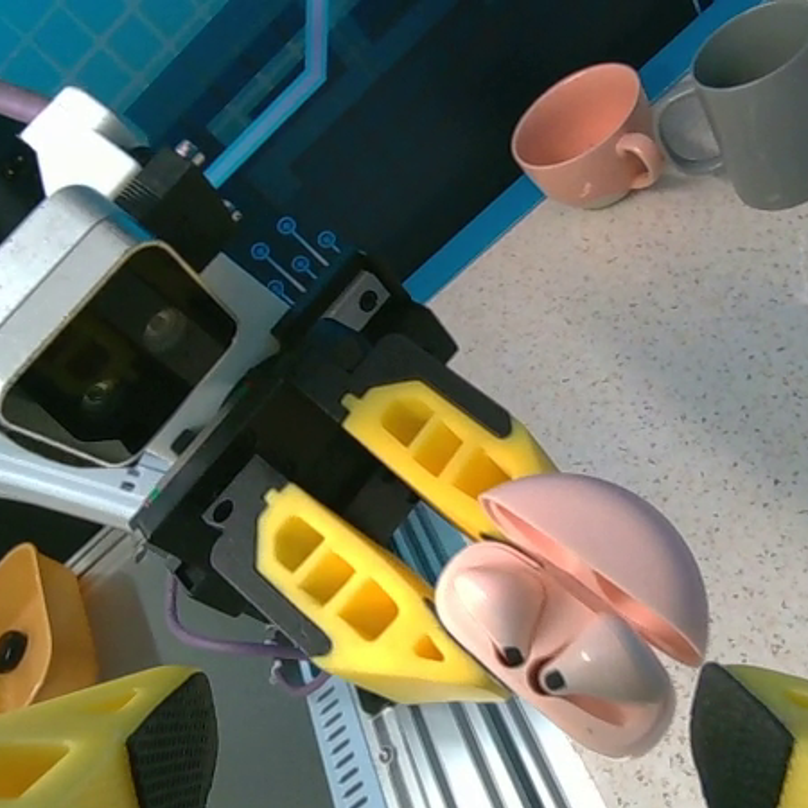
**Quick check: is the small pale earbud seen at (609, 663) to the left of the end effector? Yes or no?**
no

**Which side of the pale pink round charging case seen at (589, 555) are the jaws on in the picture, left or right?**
left

